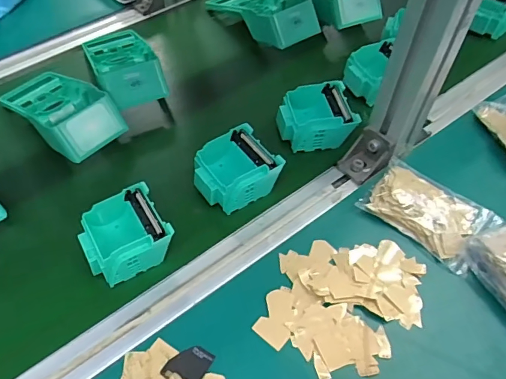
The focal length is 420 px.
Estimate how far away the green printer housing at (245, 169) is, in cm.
46.1
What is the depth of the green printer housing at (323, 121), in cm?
49.8
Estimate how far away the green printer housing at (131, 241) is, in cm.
41.3
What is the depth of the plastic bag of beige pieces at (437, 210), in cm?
41.9
